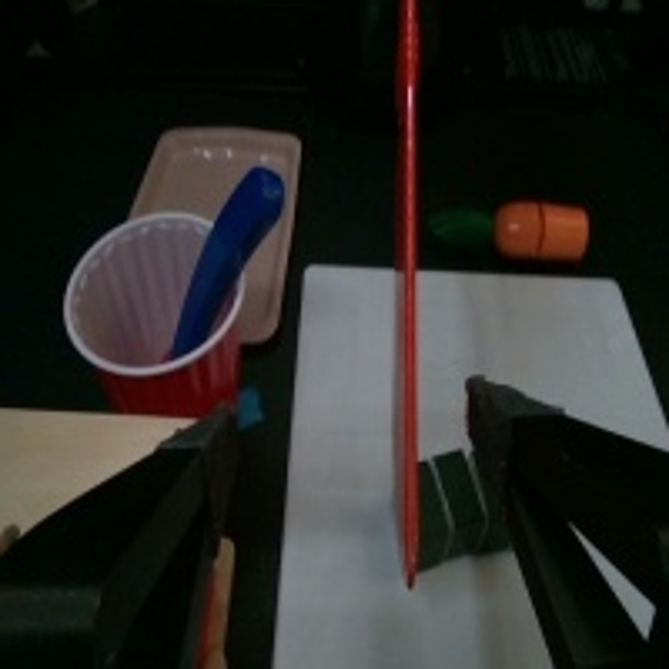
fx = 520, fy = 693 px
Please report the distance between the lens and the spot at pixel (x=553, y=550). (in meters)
0.117 m.
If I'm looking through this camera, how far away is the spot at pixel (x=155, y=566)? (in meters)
0.081 m.
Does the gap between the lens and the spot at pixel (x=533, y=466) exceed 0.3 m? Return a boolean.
False
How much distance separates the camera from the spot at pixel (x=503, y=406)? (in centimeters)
13.1 cm.
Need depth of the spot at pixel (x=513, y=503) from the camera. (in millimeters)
126 mm.
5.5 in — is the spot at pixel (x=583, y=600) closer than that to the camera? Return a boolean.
True
